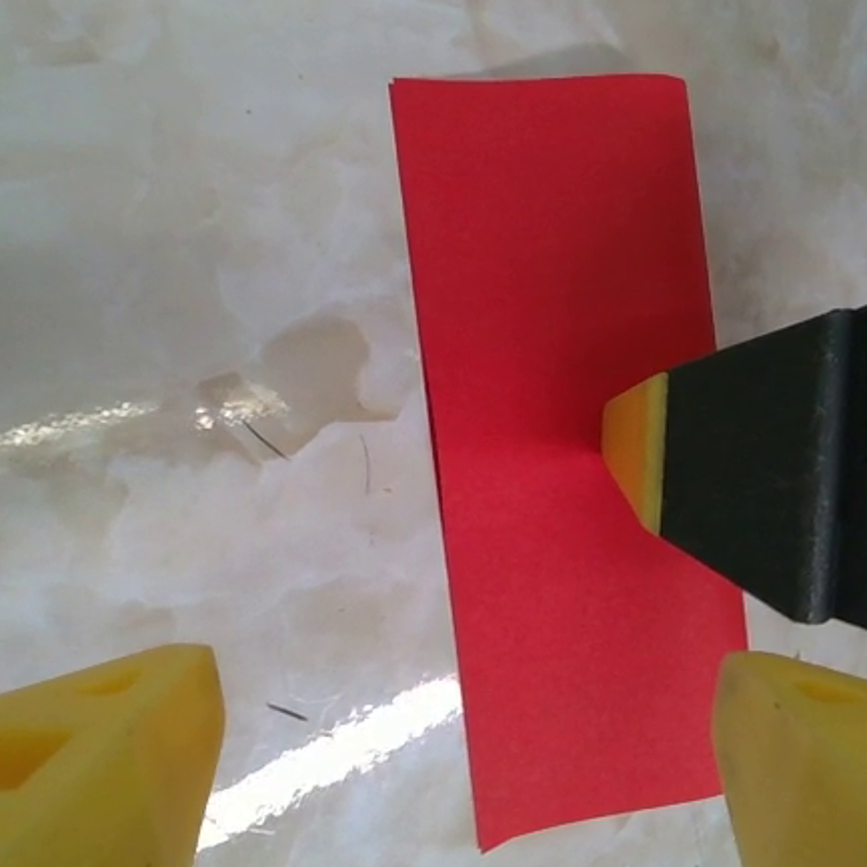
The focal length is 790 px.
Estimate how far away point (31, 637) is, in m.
0.140
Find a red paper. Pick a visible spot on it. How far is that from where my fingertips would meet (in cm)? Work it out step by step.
Where the fingertips would meet: at (470, 686), depth ≈ 9.4 cm
Red paper: at (549, 193), depth ≈ 21.4 cm
Ahead = object depth − fingertip depth = 21.4 − 9.4 = 12.0 cm
Right of the fingertips ≈ 2.3 cm
Down from the fingertips ≈ -9.0 cm
Distance = √(ahead² + right² + down²) = √(12.0² + 2.3² + (-9.0)²) = 15.2 cm
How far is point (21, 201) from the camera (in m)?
0.140
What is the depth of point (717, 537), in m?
0.154
